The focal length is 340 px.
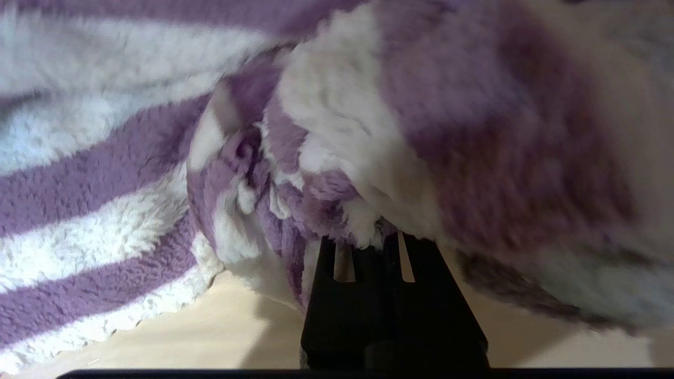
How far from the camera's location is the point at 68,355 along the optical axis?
17.0 cm

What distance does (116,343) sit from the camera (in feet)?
0.549

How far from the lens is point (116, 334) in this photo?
0.549ft

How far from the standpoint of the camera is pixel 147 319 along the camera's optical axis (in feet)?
0.527

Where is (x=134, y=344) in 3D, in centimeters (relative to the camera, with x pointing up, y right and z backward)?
(-7.4, -10.0, -16.7)

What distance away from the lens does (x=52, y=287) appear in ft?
0.478

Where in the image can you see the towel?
[131, 173]

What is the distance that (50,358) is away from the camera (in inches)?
6.66

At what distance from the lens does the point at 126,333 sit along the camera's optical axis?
166 mm

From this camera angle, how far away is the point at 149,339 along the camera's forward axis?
0.541 feet

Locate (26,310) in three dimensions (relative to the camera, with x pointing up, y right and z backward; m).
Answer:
(-0.051, -0.135, -0.147)
